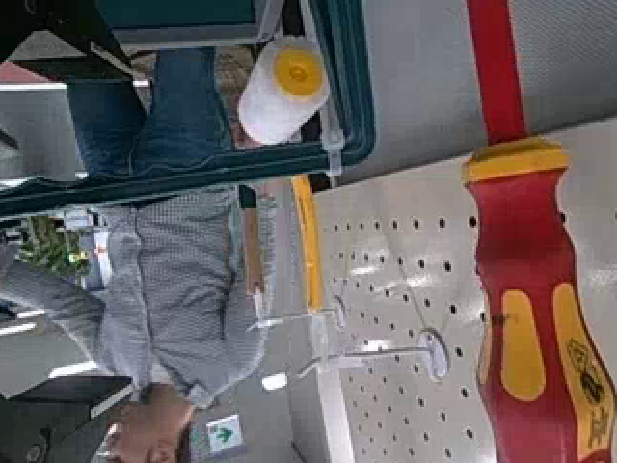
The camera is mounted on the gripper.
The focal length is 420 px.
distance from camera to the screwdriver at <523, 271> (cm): 10
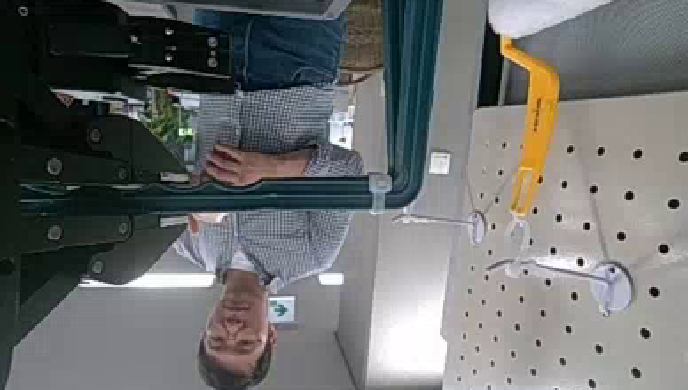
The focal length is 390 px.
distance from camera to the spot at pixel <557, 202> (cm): 33
